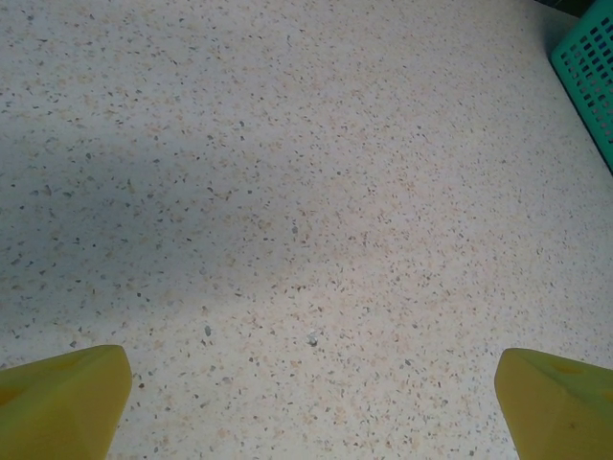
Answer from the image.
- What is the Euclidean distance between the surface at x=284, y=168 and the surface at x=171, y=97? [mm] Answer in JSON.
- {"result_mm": 88}
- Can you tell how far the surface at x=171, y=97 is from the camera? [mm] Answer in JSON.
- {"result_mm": 244}
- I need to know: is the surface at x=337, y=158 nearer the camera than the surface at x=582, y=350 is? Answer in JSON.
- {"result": true}
